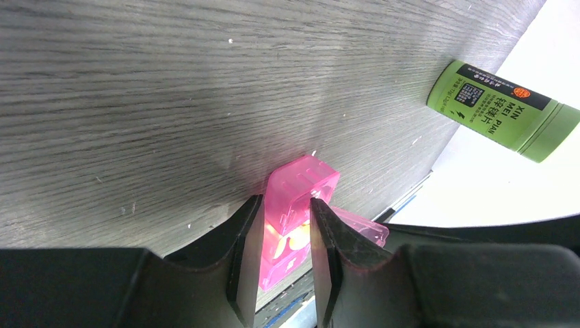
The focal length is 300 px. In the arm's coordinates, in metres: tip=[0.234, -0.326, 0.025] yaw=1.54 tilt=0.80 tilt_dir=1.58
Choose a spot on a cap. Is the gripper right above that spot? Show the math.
Cap: at (562, 119)
Where the gripper would land: (283, 200)
Offset right in the picture: about 0.208 m
Offset up in the picture: about -0.018 m (measured in the arm's xy plane; from this camera angle, the point appears above the landing spot)
Picture right, in the arm's axes = (cos(yaw), sin(yaw)) = (cos(1.54), sin(1.54)) = (0.031, 1.000)
Picture up, in the arm's axes = (-sin(yaw), cos(yaw)) = (-1.000, 0.031)
Move = offset right * picture right + offset up * picture up = 0.208 * (0.031, 1.000) + (-0.018) * (-1.000, 0.031) = (0.024, 0.207) m
Goal = tip + move = (0.234, -0.326) + (0.024, 0.207) = (0.258, -0.119) m
Length of the move = sqrt(0.024^2 + 0.207^2) = 0.208 m
Lined up (within 0.02 m)? 0.208 >= 0.02, so no
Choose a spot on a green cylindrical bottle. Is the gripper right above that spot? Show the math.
Green cylindrical bottle: at (514, 115)
Where the gripper would land: (283, 200)
Offset right in the picture: about 0.202 m
Offset up in the picture: about -0.026 m (measured in the arm's xy plane; from this camera angle, the point appears above the landing spot)
Picture right, in the arm's axes = (cos(yaw), sin(yaw)) = (cos(1.54), sin(1.54)) = (0.031, 1.000)
Picture up, in the arm's axes = (-sin(yaw), cos(yaw)) = (-1.000, 0.031)
Move = offset right * picture right + offset up * picture up = 0.202 * (0.031, 1.000) + (-0.026) * (-1.000, 0.031) = (0.032, 0.201) m
Goal = tip + move = (0.234, -0.326) + (0.032, 0.201) = (0.266, -0.125) m
Length of the move = sqrt(0.032^2 + 0.201^2) = 0.204 m
Lined up (within 0.02 m)? 0.204 >= 0.02, so no
